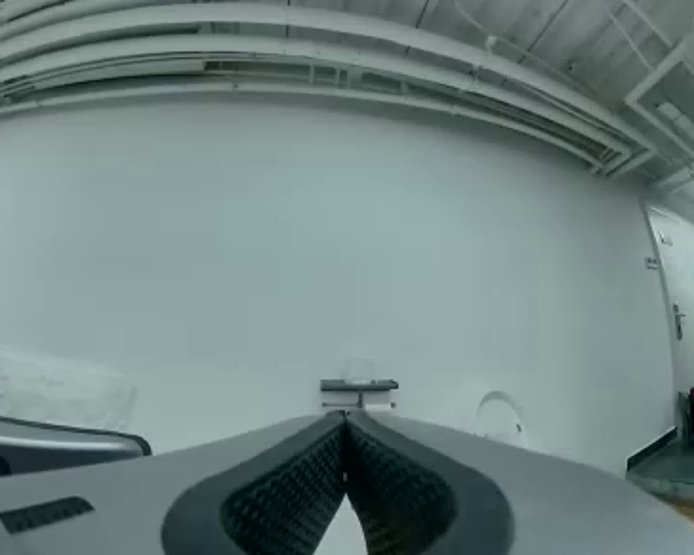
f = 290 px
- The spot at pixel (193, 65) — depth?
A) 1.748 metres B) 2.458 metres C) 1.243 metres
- C
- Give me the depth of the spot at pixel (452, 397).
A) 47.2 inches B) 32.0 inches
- A
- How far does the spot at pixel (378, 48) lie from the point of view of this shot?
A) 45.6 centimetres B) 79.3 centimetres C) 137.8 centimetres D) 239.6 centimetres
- C
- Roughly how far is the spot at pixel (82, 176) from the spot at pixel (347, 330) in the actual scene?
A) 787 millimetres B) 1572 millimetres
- B
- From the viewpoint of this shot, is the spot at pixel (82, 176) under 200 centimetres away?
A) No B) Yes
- B
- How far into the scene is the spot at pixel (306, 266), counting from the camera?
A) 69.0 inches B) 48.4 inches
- B
